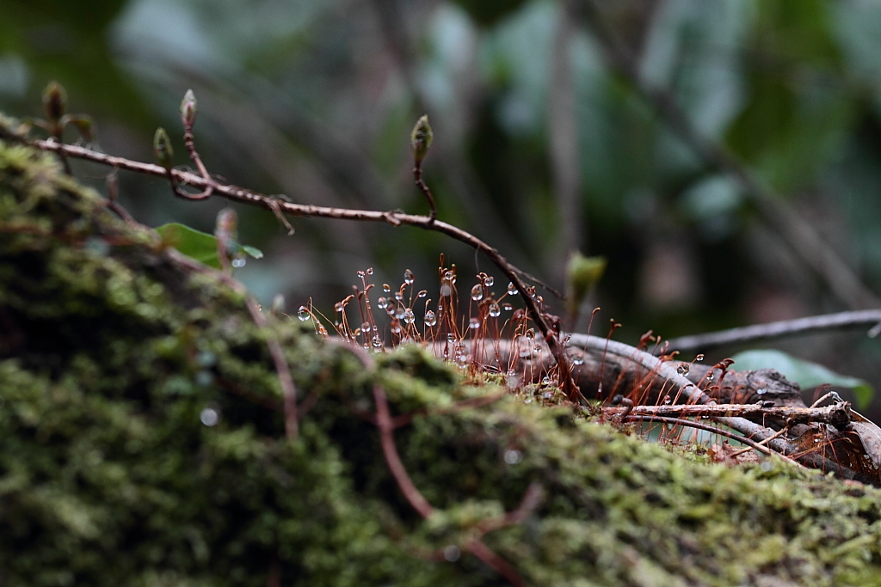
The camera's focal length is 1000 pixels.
Relative to the camera, the thin creeping vine located at (338,214) sits at a depth of 21.2 cm.
The z-distance from the camera to the spot at pixel (47,452) is 15.2 cm.
The camera is separated from the spot at pixel (32,305) by 16.1 cm.
